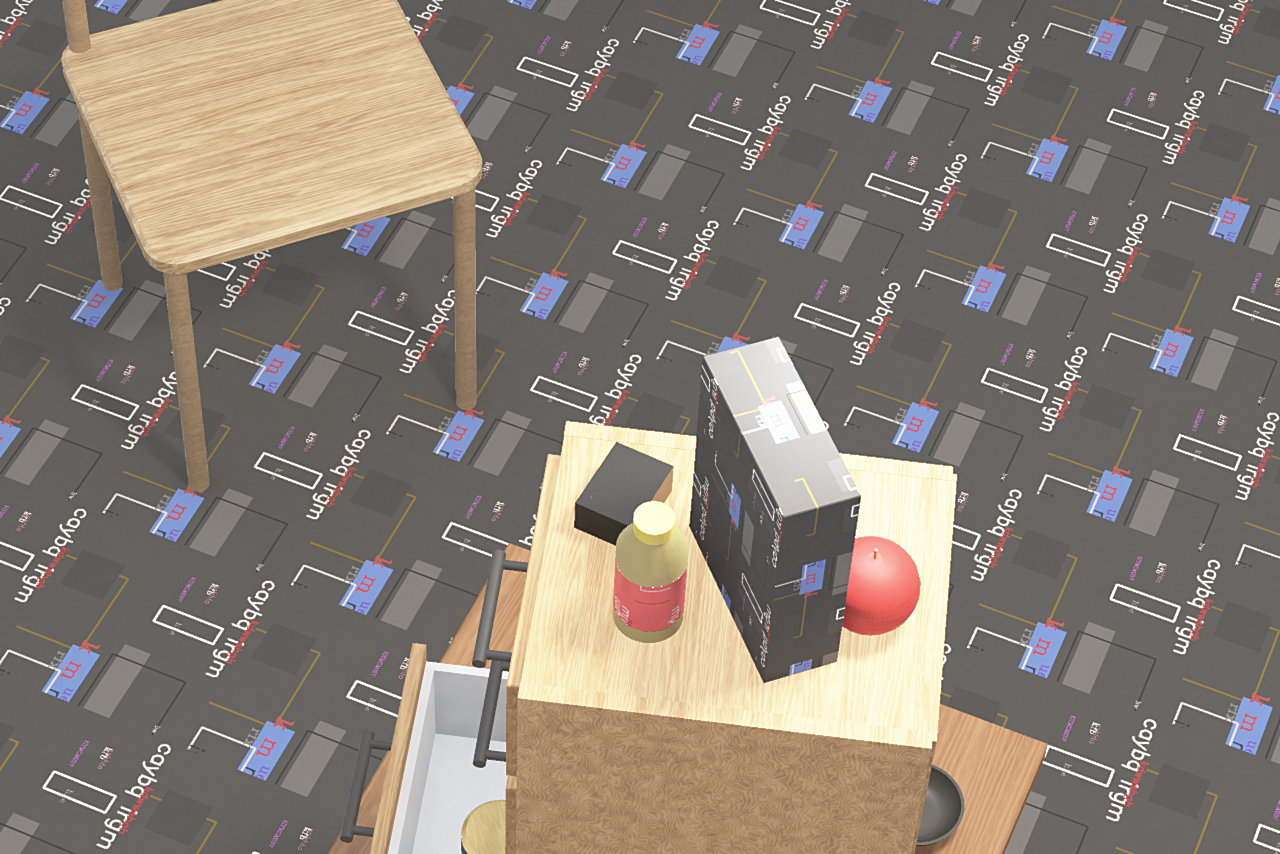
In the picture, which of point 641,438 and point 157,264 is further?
point 157,264

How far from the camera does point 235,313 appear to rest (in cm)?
442.7

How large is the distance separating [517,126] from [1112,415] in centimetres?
97.7

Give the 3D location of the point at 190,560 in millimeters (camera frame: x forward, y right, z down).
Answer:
(4158, -585, 174)

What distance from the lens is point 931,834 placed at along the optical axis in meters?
2.97

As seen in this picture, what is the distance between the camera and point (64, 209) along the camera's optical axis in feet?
14.89

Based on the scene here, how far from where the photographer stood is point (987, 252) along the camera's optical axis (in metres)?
4.55

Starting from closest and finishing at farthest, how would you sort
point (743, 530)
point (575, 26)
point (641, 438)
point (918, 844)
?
point (743, 530), point (641, 438), point (918, 844), point (575, 26)

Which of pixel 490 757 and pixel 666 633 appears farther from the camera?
pixel 490 757

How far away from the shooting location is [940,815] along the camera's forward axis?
298.8 centimetres

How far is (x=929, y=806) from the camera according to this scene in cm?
299.5

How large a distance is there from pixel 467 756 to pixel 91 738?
1.27 metres

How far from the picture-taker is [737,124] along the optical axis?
4.69m

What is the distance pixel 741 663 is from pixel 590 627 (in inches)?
4.61

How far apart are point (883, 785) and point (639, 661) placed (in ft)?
0.67

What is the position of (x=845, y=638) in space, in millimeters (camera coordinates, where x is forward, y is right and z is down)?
(2406, 155, 159)

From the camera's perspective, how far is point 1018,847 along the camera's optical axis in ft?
12.89
